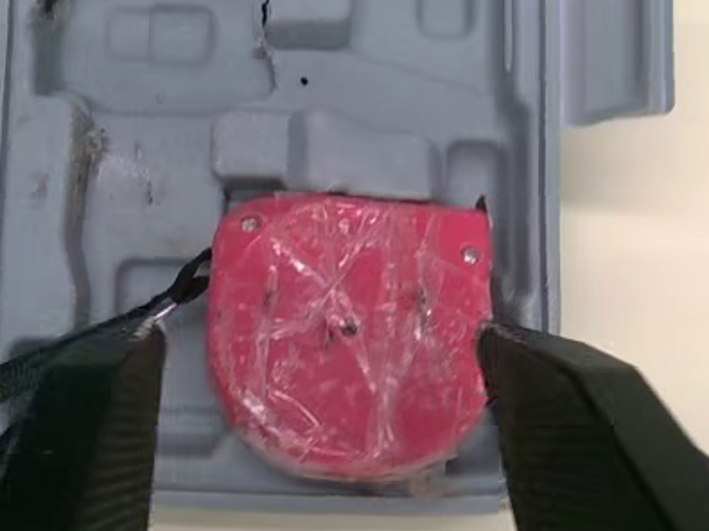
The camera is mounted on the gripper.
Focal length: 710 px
Question: How far off is the spot at x=415, y=377 from whoever took this picture? Use millimetres.
Answer: 135 millimetres

Question: How far into the scene is the spot at x=24, y=178, counting from the camera? Use millimetres.
Answer: 141 millimetres

Question: Report the point-to-point distance between the spot at x=56, y=314 and the spot at x=135, y=49. Use millimetres.
Answer: 61 millimetres

Question: Any idea how far the spot at x=298, y=214 is from the spot at x=200, y=352? Use millimetres.
Answer: 37 millimetres

